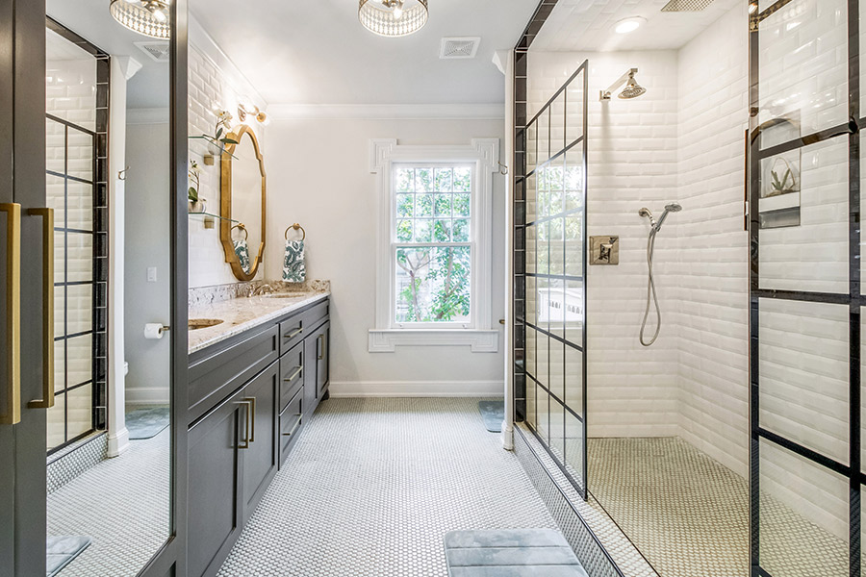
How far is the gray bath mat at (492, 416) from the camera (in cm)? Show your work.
Opposite edges: (491, 400), (491, 432)
True size ≈ 24.8 cm
Size in pixels = 432 - 400 = 32 px
Focal length ≈ 420 px
Depth = focal length × true size / size in pixels = 420 × 24.8 / 32 = 325.5 cm
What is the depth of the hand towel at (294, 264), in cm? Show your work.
Opposite edges: (294, 239), (294, 283)
True size ≈ 36.2 cm
Size in pixels = 283 - 239 = 44 px
Depth = focal length × true size / size in pixels = 420 × 36.2 / 44 = 345.5 cm
